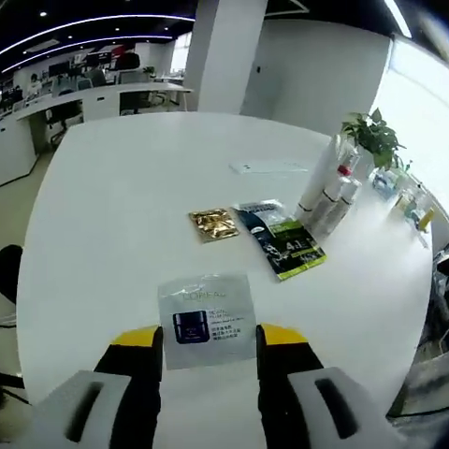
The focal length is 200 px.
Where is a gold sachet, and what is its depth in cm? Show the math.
Position in the image: (213, 224)
Edge pixels: (194, 228), (235, 219)
Span in pixels = sqrt((235 - 194)**2 + (228 - 219)**2) = 42 px
Real span ~ 6.9 cm
Distance = focal length * real span / span in pixels = 200 * 6.9 / 42 = 32.9 cm
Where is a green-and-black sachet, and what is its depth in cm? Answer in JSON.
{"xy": [282, 245], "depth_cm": 29.4}
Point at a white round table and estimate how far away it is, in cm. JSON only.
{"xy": [123, 206], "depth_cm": 30.6}
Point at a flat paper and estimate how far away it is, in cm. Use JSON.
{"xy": [267, 166], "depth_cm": 49.1}
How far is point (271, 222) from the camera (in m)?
0.33
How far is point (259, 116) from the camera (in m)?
2.86
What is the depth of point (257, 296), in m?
0.23
